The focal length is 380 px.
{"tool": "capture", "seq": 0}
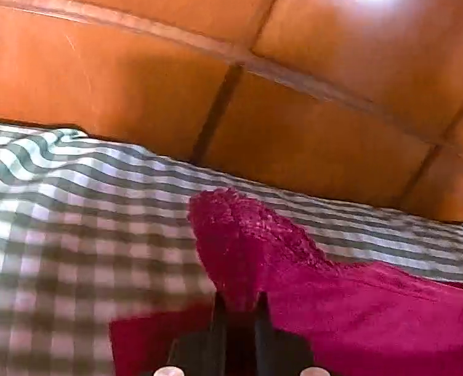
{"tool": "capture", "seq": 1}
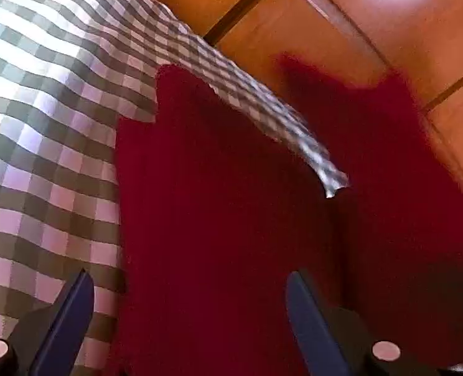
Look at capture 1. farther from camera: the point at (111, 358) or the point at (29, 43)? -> The point at (29, 43)
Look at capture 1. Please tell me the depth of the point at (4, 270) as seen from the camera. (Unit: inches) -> 5.8 inches
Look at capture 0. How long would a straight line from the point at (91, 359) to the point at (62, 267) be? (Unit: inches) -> 2.8 inches
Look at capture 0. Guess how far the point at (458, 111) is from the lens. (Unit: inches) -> 20.5 inches
